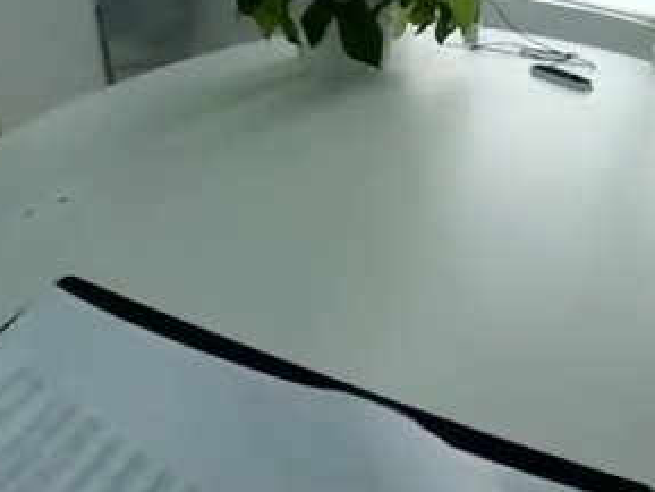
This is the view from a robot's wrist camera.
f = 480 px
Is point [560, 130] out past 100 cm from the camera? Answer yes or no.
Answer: no
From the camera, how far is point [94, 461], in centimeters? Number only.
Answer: 14.2
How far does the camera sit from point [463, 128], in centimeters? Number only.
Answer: 44.2
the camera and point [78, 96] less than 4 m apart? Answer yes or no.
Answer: yes
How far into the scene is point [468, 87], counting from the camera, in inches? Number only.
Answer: 24.0
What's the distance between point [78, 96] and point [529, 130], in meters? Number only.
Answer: 2.741
